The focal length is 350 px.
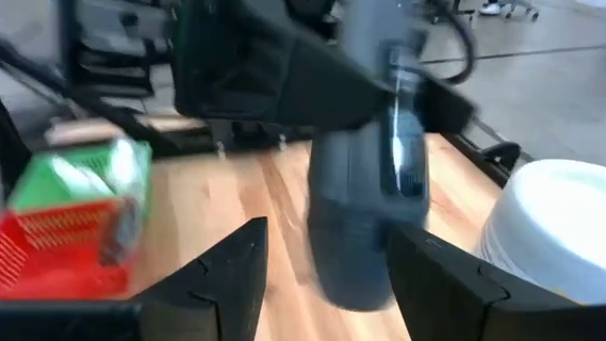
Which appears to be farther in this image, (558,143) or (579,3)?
(579,3)

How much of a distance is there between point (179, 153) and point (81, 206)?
0.667 ft

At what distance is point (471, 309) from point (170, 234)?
0.45 metres

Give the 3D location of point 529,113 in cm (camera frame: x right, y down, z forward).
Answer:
(178.0, -44.8, 273.8)

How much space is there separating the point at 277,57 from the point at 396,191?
0.181 ft

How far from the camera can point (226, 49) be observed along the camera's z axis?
12.2 centimetres

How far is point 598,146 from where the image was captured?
7.832 ft

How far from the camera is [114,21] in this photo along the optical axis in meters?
0.12

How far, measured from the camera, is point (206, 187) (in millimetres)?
535

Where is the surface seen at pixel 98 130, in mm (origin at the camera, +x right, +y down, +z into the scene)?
(-382, -75, 632)

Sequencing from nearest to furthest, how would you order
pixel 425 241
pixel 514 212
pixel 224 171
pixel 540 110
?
pixel 425 241 < pixel 514 212 < pixel 224 171 < pixel 540 110

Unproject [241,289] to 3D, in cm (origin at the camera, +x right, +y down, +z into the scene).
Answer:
(-1.3, 2.5, 7.3)

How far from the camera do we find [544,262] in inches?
7.52

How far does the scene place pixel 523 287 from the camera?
6.4 centimetres

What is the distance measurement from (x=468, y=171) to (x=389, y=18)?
546 mm

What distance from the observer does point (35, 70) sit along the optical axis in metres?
0.45

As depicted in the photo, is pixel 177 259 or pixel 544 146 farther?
pixel 544 146

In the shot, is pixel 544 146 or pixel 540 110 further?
pixel 540 110

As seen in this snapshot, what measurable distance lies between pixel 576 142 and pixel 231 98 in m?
2.99

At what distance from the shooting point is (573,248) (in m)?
0.18

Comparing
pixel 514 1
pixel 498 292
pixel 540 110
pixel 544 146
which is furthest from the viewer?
pixel 514 1

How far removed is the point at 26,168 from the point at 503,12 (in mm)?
6043

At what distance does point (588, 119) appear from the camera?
8.818 feet
